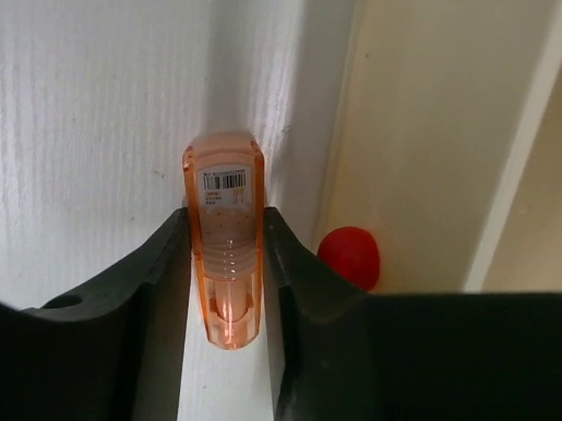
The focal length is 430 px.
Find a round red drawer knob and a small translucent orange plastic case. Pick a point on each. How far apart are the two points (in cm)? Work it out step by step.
Round red drawer knob: pixel (349, 257), depth ≈ 11.9 cm
Small translucent orange plastic case: pixel (223, 257), depth ≈ 13.8 cm
Difference across the image ≈ 3.6 cm
Depth difference = 13.8 - 11.9 = 1.9 cm
Total distance = √(difference across the image² + depth difference²) = √(3.6² + 1.9²) = 4.1 cm
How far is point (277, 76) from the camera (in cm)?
13.8
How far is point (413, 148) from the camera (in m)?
0.11
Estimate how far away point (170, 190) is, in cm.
14.8
